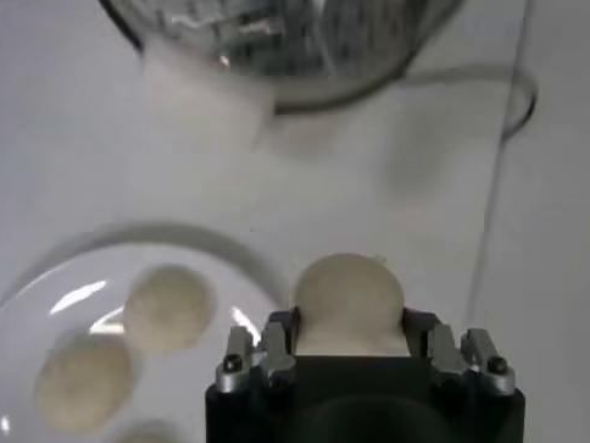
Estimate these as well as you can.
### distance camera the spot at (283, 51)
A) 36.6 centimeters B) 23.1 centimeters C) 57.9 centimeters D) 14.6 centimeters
A) 36.6 centimeters

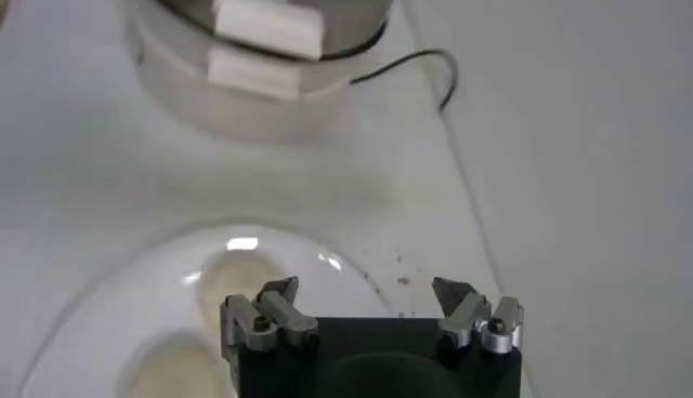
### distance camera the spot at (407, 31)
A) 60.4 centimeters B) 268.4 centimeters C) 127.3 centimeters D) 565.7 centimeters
A) 60.4 centimeters

